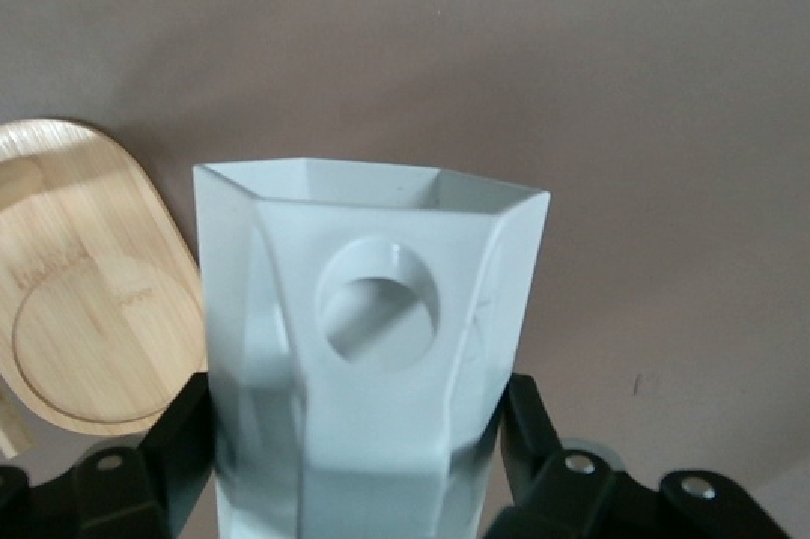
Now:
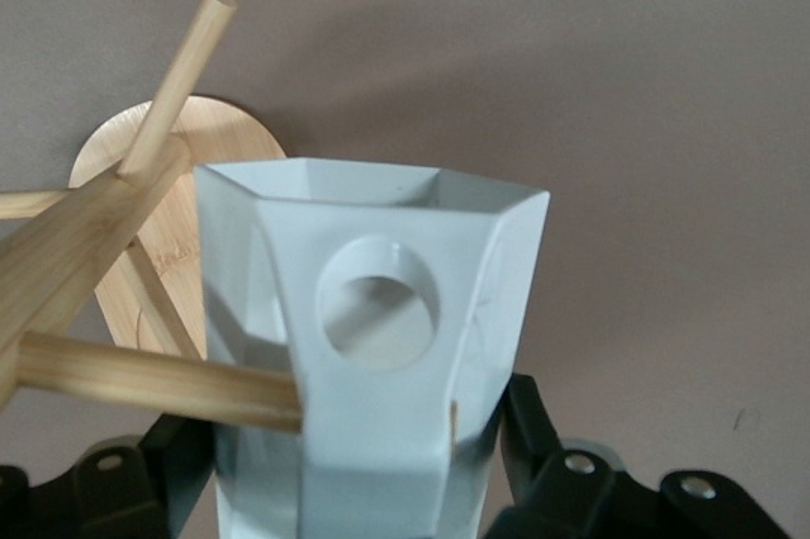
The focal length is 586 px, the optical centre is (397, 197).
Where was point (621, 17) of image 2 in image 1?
[463, 7]
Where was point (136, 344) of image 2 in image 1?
[14, 360]
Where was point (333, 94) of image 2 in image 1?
[182, 105]
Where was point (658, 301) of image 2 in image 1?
[539, 277]
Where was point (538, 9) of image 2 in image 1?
[377, 7]
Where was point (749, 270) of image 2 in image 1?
[627, 239]
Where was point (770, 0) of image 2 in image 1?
out of view
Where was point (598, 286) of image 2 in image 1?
hidden
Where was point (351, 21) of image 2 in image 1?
[191, 35]
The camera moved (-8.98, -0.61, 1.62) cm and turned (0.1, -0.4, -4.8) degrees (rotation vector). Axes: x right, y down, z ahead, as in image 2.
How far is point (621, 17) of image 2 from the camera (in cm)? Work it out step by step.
In image 1: (463, 7)
Lens distortion: small
With the camera's turn undone = (463, 7) rotated by (-0.1, 0.4, 4.8) degrees = (483, 14)
Parallax in x = 483 - 621 = -138 px
Pixels from centre = 483 - 397 = 86 px
Depth = (focal length × move right - pixels from centre × move ahead) / parallax = (586 × (-8.98) - 86 × 1.62) / (-138) = (-5262.28 - 139.32) / (-138) = -5401.6 / (-138) = 39.1 cm
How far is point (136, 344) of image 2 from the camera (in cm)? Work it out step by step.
In image 1: (14, 360)
Lens distortion: small
With the camera's turn undone = (14, 360) rotated by (-0.1, 0.4, 4.8) degrees = (7, 328)
Parallax in x = 7 - 136 = -129 px
Pixels from centre = 7 - 397 = -390 px
Depth = (focal length × move right - pixels from centre × move ahead) / parallax = (586 × (-8.98) - (-390) × 1.62) / (-129) = (-5262.28 - (-631.8)) / (-129) = -4630.48 / (-129) = 35.9 cm
